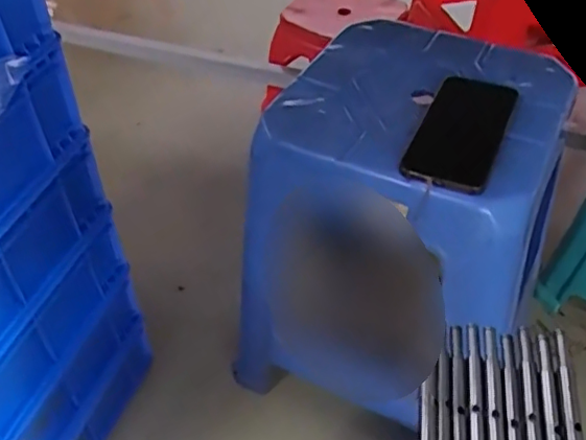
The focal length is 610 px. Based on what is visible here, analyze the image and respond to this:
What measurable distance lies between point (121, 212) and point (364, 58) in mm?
689

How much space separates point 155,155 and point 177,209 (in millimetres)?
117

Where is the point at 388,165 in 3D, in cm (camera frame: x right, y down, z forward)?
(8.4, -4.8, 53.5)

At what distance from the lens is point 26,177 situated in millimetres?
540

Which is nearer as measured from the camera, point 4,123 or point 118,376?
point 4,123

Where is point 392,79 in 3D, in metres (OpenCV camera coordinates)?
(0.104, -0.147, 0.640)

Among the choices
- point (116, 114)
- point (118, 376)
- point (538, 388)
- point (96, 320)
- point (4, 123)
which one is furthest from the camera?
point (116, 114)

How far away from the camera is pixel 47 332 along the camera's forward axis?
61.6 cm

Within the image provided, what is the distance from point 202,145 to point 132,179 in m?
0.153

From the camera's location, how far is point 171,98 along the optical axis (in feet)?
3.970

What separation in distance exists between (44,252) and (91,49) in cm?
67.2

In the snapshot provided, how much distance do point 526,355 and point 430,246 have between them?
273 millimetres

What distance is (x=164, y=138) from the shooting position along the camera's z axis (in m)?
1.224

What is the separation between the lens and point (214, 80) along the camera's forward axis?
119.7 cm

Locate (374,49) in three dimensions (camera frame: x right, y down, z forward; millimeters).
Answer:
(91, -189, 677)

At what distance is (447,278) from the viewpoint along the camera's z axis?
56.3cm

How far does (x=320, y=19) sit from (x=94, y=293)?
2.309ft

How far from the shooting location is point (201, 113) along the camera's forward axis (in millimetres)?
1224

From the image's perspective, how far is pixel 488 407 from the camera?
0.273 m

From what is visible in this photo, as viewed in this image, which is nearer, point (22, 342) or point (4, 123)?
point (4, 123)

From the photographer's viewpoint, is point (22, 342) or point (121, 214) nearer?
point (22, 342)

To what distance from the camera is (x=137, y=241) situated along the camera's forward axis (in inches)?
48.33

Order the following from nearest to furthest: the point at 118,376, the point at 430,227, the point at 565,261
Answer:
the point at 430,227 → the point at 118,376 → the point at 565,261
